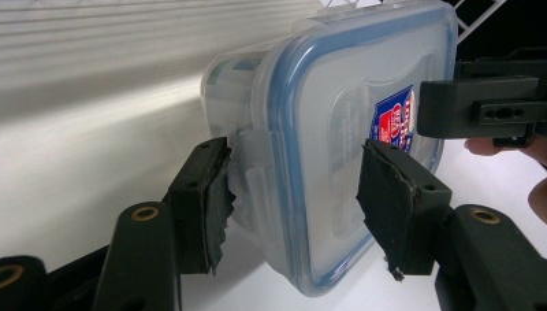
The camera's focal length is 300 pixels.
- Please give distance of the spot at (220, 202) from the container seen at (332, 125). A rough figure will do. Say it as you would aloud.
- Forty-one millimetres
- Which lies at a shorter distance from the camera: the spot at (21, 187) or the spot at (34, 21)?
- The spot at (21, 187)
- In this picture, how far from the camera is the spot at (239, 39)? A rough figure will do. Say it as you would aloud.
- Two hundred twenty-nine millimetres
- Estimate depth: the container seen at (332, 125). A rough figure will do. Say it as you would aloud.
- Ninety-two millimetres
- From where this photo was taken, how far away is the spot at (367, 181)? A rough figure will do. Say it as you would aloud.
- Ninety-seven millimetres
